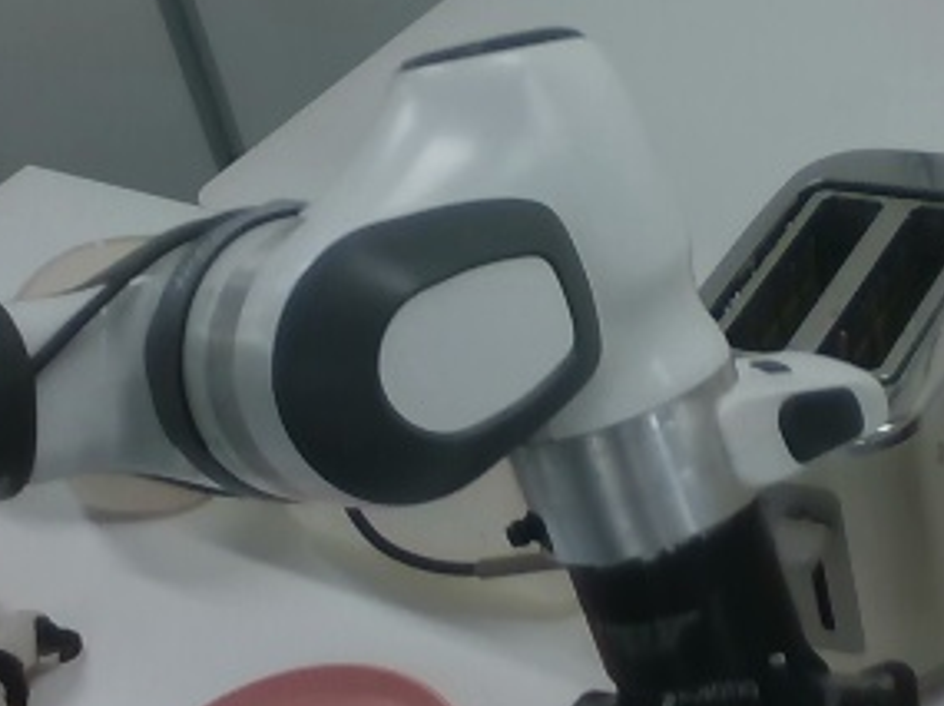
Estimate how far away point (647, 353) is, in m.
0.670
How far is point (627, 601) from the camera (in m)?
0.693
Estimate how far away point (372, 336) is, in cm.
59.7
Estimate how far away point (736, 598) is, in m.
0.693
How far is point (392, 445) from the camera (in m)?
0.603
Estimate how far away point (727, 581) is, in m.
0.692
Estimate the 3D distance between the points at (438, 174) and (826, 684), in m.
0.235
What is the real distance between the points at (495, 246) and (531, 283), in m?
0.017
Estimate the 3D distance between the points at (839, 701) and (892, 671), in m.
0.021
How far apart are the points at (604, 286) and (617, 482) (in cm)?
6.7
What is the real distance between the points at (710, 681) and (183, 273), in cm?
22.8
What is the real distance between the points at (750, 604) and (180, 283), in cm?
22.4
